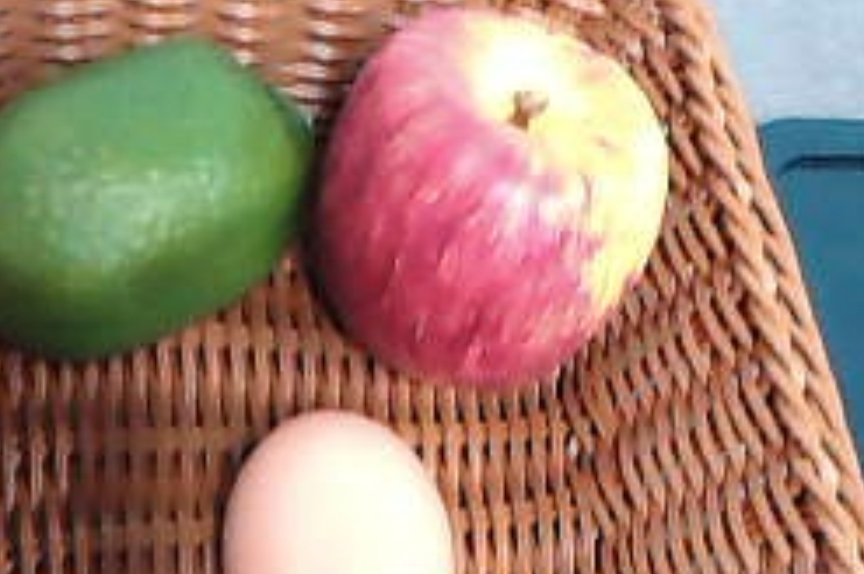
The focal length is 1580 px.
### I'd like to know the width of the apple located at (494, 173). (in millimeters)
I'd estimate 67 mm.

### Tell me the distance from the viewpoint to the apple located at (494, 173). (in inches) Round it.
About 12 in.

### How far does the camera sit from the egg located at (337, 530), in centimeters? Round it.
Estimated at 29 cm.

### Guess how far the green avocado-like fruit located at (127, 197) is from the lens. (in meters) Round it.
Close to 0.30 m.

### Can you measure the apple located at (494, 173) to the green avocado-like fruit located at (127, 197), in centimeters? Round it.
~7 cm

